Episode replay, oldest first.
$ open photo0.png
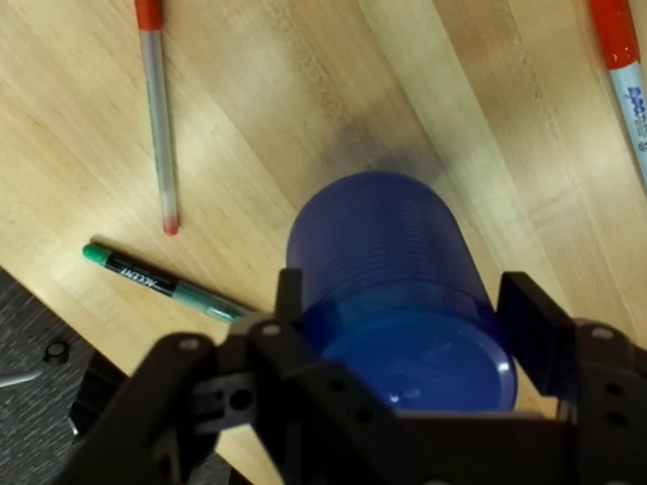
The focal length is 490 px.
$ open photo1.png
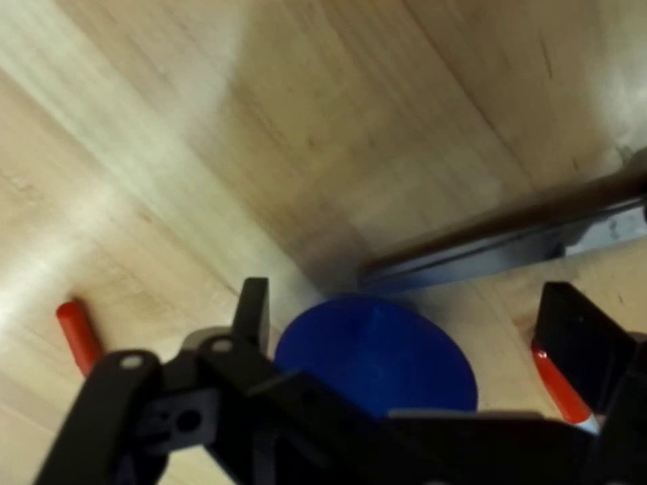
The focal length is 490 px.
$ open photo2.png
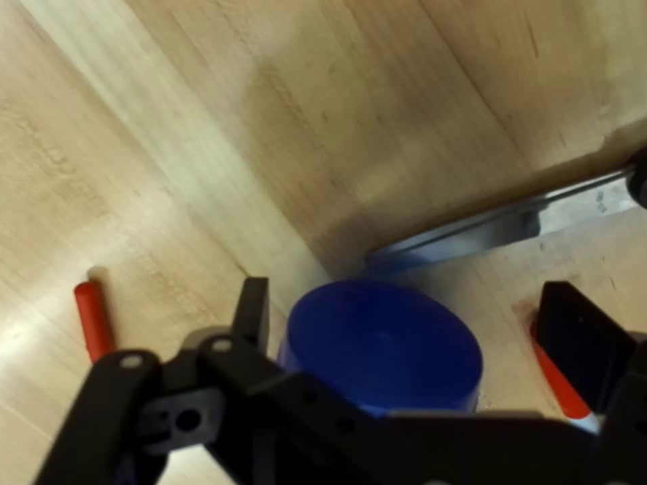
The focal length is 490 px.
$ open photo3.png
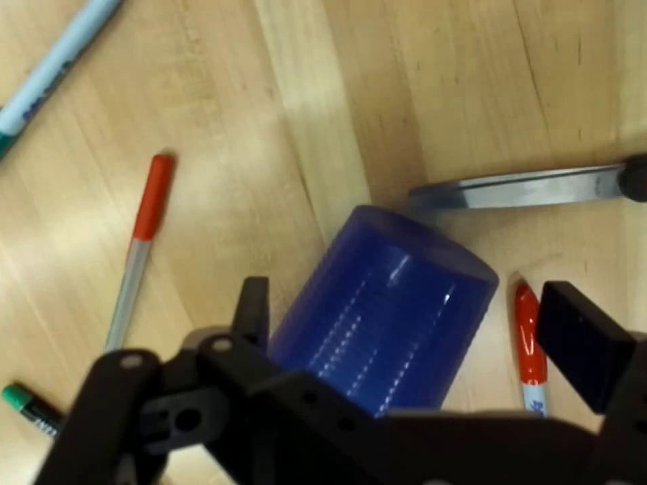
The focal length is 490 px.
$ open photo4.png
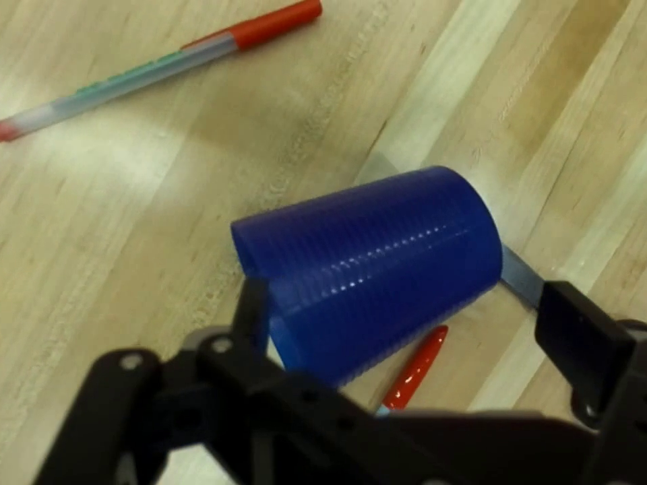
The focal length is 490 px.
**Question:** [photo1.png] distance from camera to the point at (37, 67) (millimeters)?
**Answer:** The point at (37, 67) is at a depth of 126 mm.

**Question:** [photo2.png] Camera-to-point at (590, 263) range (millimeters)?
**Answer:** The camera's distance to the point at (590, 263) comes out to 175 mm.

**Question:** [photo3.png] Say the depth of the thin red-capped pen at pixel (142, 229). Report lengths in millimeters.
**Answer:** The image puts the thin red-capped pen at pixel (142, 229) at a depth of 227 mm.

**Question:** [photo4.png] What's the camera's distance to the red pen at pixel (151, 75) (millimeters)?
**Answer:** The camera is separated from the red pen at pixel (151, 75) by 215 mm.

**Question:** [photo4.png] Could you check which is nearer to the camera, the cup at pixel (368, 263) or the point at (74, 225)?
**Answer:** Of the point at (74, 225) and the cup at pixel (368, 263), the one nearer the lens is the cup at pixel (368, 263).

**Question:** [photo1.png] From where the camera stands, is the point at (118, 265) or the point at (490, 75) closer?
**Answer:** In the depth comparison of the point at (118, 265) and the point at (490, 75), the closer one is the point at (490, 75).

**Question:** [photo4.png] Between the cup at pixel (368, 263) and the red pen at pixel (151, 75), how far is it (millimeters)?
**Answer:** The actual distance between the red pen at pixel (151, 75) and the cup at pixel (368, 263) is close to 129 mm.

